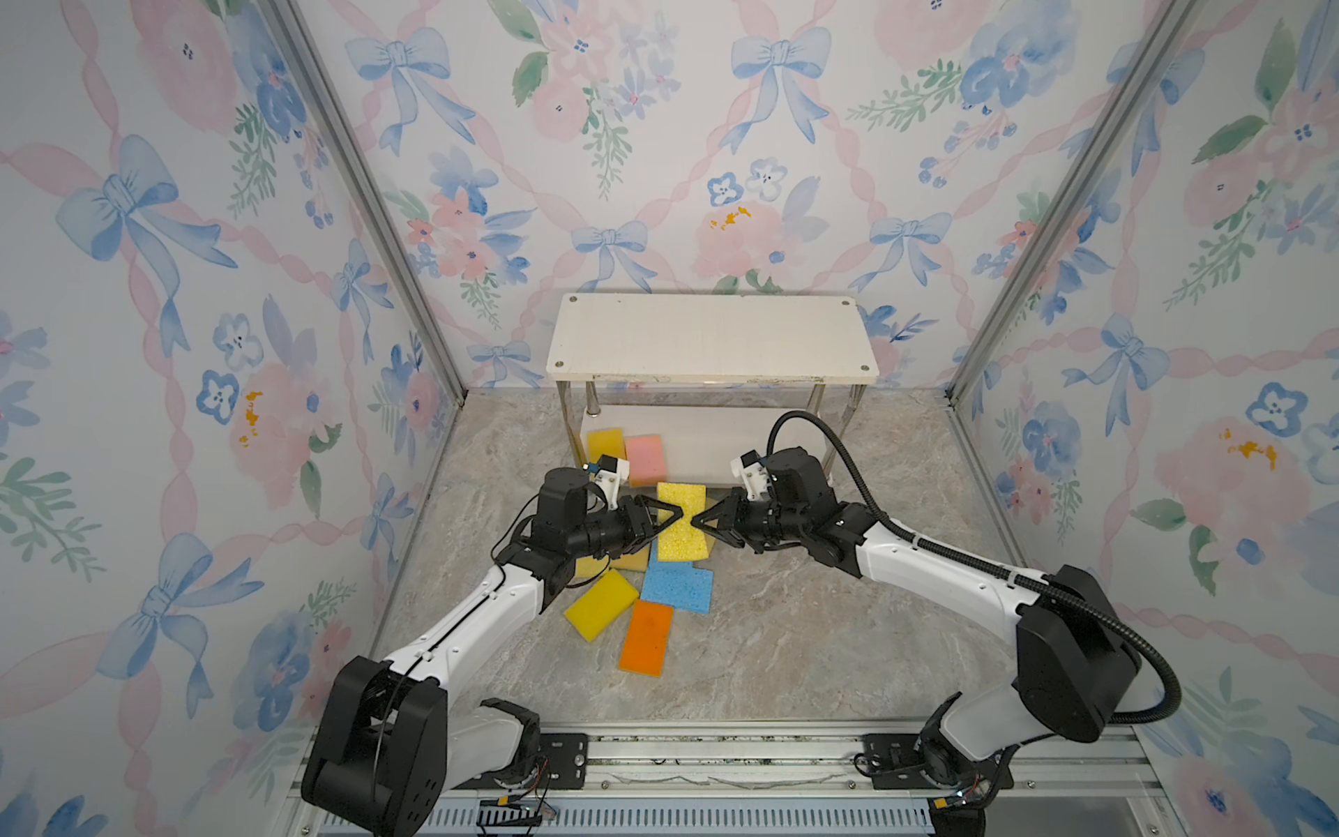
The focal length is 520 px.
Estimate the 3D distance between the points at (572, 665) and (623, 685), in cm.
9.0
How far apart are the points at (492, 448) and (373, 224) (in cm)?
46.8
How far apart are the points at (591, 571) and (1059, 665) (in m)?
0.529
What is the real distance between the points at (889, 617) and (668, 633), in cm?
38.2
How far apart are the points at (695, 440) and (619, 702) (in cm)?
49.4
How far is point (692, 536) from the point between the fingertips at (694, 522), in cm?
2.5
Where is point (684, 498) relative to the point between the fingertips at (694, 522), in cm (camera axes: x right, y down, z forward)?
-1.5, -3.6, 1.1
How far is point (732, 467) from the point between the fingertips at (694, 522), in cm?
10.3
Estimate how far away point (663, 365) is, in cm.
78.3
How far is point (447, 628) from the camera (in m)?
0.494
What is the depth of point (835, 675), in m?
0.839
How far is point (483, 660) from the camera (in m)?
0.516
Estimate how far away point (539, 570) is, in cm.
60.4
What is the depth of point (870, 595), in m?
0.922
